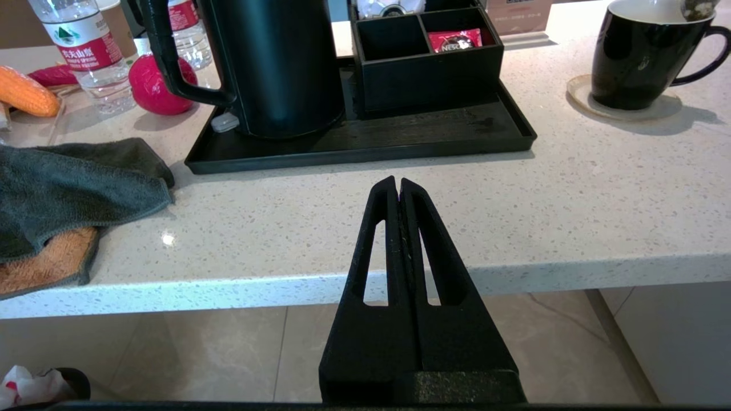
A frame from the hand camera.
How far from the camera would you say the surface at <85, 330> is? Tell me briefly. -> Around 1213 millimeters.
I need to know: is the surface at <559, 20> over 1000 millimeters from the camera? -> no
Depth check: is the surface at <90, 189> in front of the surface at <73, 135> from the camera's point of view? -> yes
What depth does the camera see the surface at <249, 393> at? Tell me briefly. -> Around 1041 millimeters.
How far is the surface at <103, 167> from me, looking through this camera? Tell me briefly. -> About 313 millimeters from the camera.
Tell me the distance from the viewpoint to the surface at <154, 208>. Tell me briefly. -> About 324 millimeters.
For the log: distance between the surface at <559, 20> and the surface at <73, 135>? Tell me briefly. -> I'd say 733 millimeters.
